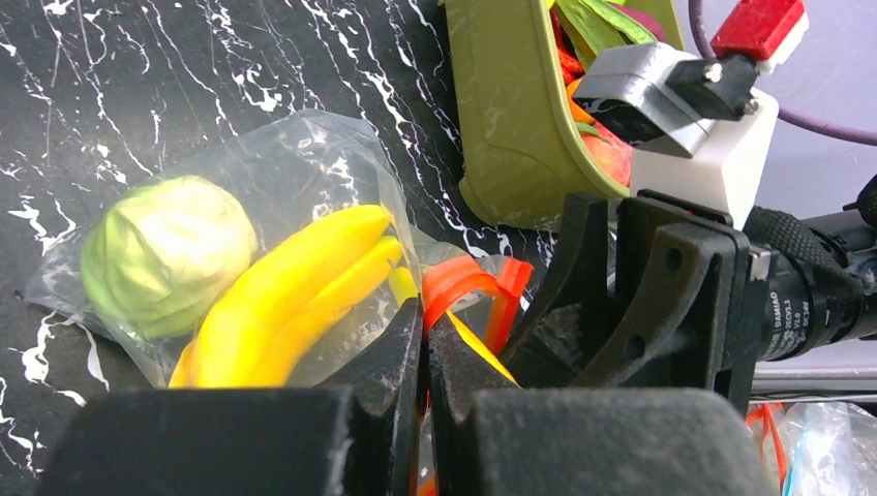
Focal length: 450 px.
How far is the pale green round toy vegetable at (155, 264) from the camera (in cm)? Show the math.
Physical size ≈ 10.3 cm
Endpoints: (105, 324), (221, 188)
Size in the image = √((221 − 105)² + (324 − 188)²) = 179 px
Depth = focal length × physical size ÷ size in the image = 450 × 10.3 ÷ 179 = 25.9 cm
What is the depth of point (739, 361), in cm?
15.8
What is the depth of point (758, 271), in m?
0.142
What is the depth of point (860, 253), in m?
0.186
